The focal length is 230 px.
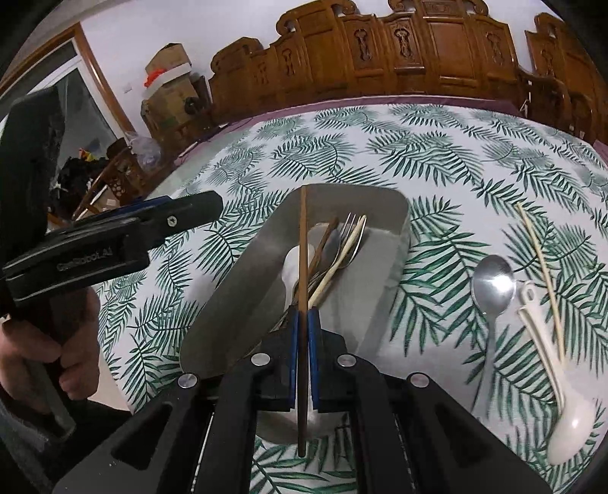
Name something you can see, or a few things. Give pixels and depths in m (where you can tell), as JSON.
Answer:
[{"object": "brown chopstick", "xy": [303, 243]}, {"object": "tray", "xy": [395, 213], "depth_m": 0.201}]

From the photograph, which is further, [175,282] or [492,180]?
[175,282]

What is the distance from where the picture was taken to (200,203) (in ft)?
0.396

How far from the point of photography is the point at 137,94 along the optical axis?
4.464 ft

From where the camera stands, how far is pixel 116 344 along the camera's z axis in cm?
26.1

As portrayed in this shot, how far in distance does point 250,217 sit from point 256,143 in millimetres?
348

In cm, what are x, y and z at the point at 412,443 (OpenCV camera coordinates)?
(3.4, 5.7, 4.8)

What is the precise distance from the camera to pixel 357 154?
0.357 m

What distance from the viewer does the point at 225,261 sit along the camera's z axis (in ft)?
0.949

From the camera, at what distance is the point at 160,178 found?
1534 mm

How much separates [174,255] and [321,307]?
0.275m

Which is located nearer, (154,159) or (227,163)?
(227,163)

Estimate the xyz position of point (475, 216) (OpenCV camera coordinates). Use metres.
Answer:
(0.189, -0.044, 0.201)

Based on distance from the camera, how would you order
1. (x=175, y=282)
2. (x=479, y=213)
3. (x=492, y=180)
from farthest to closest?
(x=175, y=282), (x=492, y=180), (x=479, y=213)

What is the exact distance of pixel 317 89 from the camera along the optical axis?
1.119 metres

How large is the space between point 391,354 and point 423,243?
113mm

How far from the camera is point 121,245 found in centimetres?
7.9

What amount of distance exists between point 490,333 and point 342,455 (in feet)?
0.463
